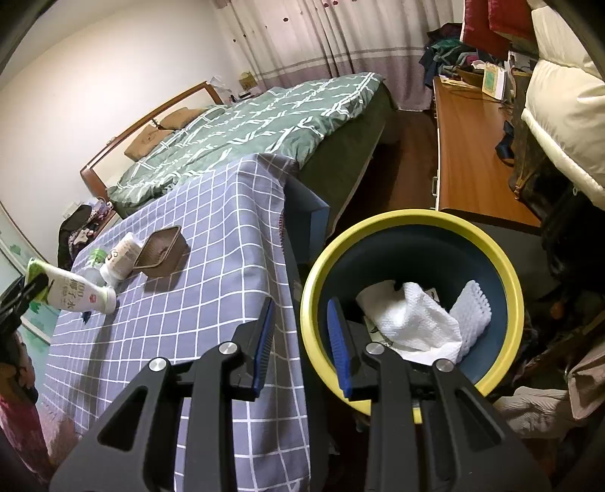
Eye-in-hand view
From the viewpoint of this photo, the yellow-rimmed blue bin located at (412, 299) is 27.4 centimetres away.
The actual distance between the white cup located at (123, 257) and the yellow-rimmed blue bin located at (412, 299) is close to 41.3 centimetres.
The white cup located at (123, 257) is at a depth of 27.2 centimetres.
Given the surface at (491, 248) and the surface at (135, 196), the farther one from the lens is the surface at (135, 196).
Of the surface at (206, 222) and the surface at (156, 286), the one sitting further away is the surface at (206, 222).
Measured from the camera, the surface at (478, 240) is 20.7 centimetres away.
Between the surface at (452, 315) and the surface at (208, 101), the more distant from the lens is the surface at (208, 101).
